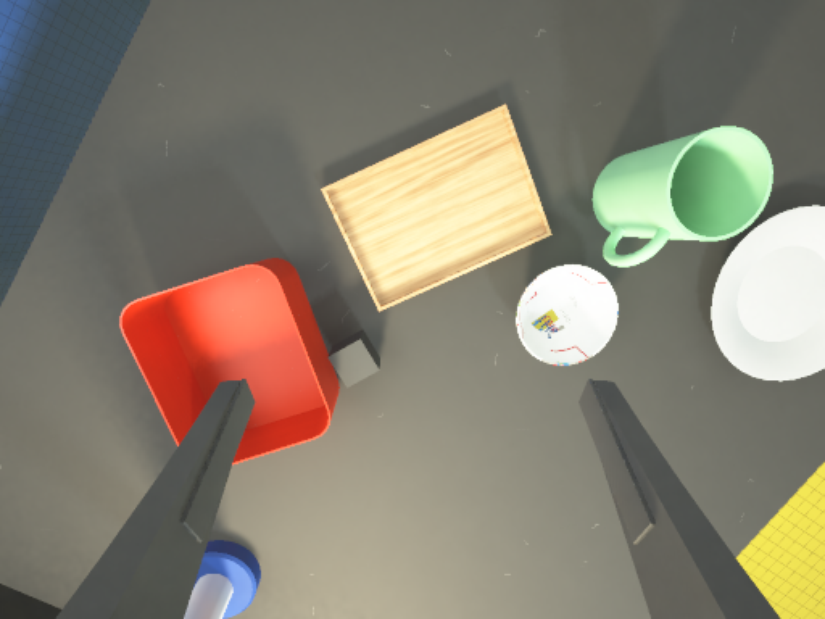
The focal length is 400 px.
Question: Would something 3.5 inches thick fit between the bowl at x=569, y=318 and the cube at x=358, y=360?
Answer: Yes

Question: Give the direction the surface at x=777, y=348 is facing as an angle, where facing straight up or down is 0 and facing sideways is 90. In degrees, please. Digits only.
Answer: 22

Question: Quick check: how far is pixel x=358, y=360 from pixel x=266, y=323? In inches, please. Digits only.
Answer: 4.1

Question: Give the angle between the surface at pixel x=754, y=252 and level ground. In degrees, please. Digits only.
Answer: 20

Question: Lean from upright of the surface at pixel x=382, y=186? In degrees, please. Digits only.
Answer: 90

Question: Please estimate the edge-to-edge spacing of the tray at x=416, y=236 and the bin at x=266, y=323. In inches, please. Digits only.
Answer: 2.3

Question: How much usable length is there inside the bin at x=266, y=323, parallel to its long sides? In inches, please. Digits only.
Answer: 6.4

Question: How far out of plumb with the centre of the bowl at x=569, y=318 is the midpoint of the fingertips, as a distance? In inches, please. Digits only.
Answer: 6.5

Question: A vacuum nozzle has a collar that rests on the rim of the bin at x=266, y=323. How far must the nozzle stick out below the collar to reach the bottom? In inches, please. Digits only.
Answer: 2.6

